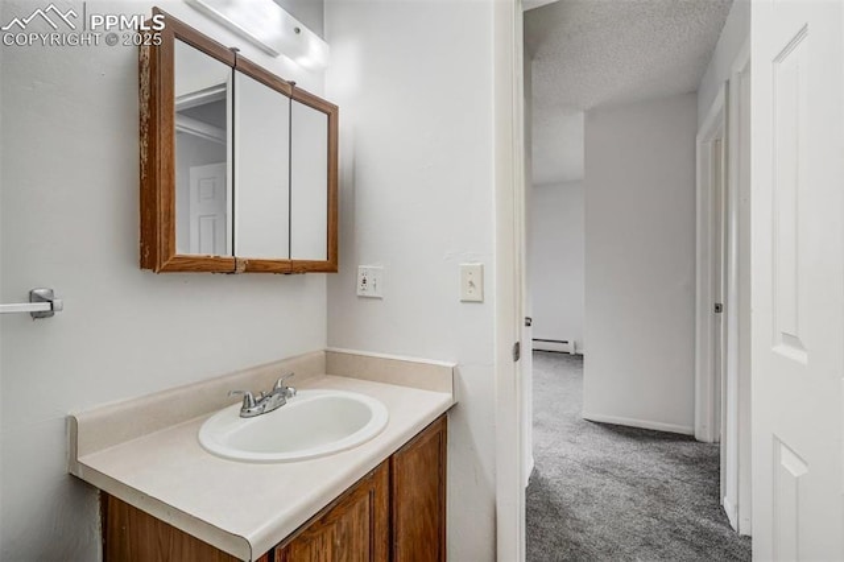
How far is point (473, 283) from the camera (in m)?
1.30
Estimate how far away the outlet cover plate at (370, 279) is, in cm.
147.2
